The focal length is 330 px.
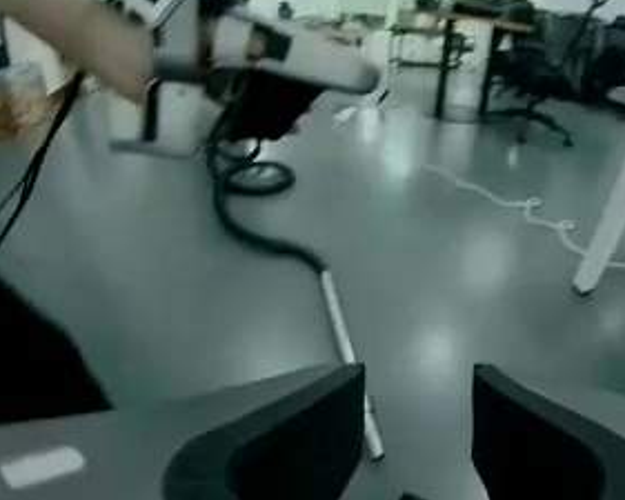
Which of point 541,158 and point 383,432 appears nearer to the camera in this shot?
point 383,432

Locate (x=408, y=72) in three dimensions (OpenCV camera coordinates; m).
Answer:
(1.062, -2.156, 3.595)

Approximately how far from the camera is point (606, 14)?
227.3 centimetres

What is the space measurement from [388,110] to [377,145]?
74.1cm

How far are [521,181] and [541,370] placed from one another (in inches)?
41.36

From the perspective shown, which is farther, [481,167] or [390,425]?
[481,167]

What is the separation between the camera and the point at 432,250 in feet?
3.393

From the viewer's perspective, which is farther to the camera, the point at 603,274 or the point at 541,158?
the point at 541,158

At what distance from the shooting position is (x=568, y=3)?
2753 millimetres

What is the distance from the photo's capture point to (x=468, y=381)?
67.3 cm

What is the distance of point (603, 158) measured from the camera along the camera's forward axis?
1529 mm

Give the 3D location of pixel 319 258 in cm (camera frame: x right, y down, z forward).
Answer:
(1.8, 2.6, 100.6)

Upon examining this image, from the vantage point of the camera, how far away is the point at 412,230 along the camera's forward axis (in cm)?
112.8

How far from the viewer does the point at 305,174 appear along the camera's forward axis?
1.518m

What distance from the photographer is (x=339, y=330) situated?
80.2 centimetres

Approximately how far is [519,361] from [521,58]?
1.903m

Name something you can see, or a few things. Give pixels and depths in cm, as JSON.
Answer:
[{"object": "wand", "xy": [336, 314], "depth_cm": 83.9}]

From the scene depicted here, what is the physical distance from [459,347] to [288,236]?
2.159 feet
